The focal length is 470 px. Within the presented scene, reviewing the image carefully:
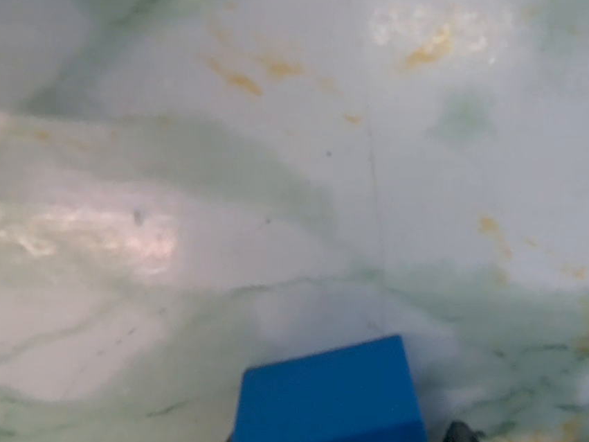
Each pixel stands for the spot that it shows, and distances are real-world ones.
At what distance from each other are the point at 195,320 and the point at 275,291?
16mm

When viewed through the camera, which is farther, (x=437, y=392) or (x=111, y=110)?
(x=437, y=392)

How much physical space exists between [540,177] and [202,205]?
5.8cm

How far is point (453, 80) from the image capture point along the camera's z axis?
0.230ft

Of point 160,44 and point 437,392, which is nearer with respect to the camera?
point 160,44

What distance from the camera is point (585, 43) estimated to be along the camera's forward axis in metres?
0.067

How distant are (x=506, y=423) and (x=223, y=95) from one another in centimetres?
8.6

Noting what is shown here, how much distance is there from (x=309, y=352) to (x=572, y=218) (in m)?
0.054

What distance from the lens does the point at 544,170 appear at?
0.248 feet

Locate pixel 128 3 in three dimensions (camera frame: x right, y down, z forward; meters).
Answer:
(-0.023, -0.029, 0.068)

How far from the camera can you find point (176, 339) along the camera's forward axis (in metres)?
0.091

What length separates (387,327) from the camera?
0.089 meters

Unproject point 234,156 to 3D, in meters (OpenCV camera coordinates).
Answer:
(-0.009, -0.010, 0.077)

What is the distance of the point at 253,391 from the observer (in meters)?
0.088

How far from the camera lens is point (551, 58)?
6.8 cm

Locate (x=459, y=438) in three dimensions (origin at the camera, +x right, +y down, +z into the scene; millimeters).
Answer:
(32, 39, 88)

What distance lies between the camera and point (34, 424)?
0.330 ft

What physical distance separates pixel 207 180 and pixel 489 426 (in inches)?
3.03

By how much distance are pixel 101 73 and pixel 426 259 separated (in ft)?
0.198

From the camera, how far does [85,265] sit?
85 mm
